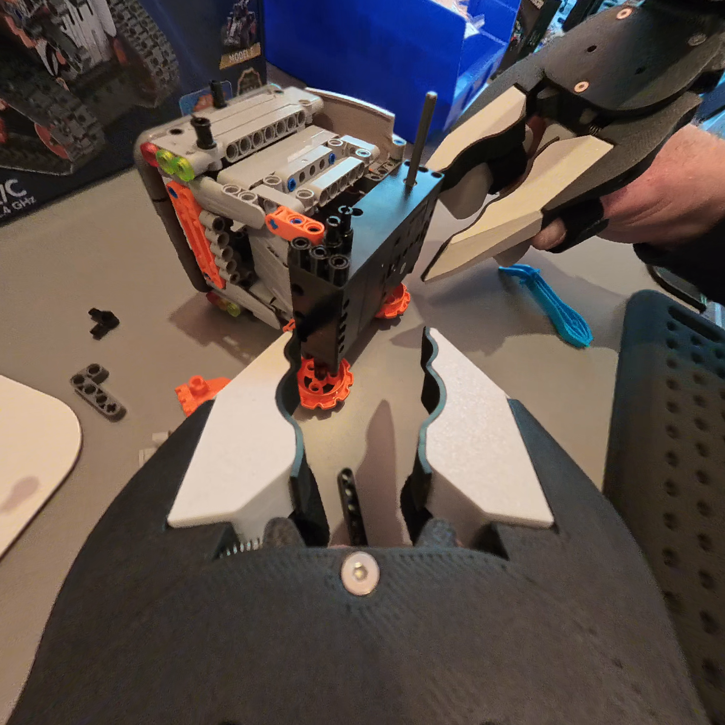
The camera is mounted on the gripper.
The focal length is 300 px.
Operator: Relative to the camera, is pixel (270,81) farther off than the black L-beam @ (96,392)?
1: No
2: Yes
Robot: 2
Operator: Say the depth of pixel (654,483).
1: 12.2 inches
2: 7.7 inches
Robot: 2
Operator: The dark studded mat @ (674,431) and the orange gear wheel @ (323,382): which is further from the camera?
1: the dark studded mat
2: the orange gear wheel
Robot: 1
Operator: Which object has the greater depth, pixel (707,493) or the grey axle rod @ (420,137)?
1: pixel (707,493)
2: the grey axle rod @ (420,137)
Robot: 1
